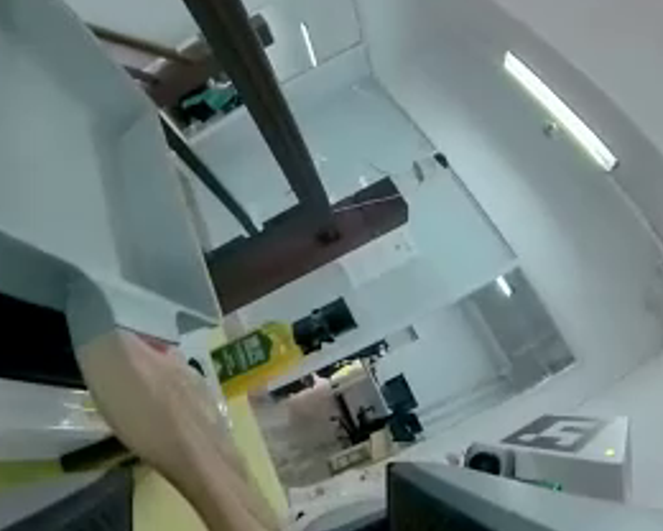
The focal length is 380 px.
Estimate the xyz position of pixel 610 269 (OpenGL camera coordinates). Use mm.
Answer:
(2382, -18, -3011)

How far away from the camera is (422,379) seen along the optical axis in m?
6.38

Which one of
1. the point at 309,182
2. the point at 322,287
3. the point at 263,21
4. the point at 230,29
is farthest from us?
the point at 322,287

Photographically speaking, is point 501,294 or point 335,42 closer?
point 335,42

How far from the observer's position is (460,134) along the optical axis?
3.69 metres

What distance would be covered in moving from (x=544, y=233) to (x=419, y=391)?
153.13 inches

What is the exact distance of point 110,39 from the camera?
1.64 metres

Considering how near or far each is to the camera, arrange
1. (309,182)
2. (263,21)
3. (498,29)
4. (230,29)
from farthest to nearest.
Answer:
(263,21)
(498,29)
(309,182)
(230,29)

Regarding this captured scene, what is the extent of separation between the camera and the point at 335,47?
12.594 feet

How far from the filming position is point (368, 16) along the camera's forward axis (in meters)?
3.50

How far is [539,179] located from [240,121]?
3075 millimetres

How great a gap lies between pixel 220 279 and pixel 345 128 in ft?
10.37

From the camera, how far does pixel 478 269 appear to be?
10.884 feet

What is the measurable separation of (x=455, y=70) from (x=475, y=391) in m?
4.79

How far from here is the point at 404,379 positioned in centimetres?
640.3

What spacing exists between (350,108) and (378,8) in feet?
3.55

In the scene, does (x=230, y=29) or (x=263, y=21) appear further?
(x=263, y=21)

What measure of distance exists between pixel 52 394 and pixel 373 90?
4545mm

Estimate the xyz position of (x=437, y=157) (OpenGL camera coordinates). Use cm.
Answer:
(37.1, 37.3, -131.8)

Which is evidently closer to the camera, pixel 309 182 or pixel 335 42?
pixel 309 182

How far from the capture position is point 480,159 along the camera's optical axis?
3.56 m

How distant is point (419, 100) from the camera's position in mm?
3911

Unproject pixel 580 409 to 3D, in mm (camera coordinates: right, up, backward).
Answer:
(1958, -1081, -2700)
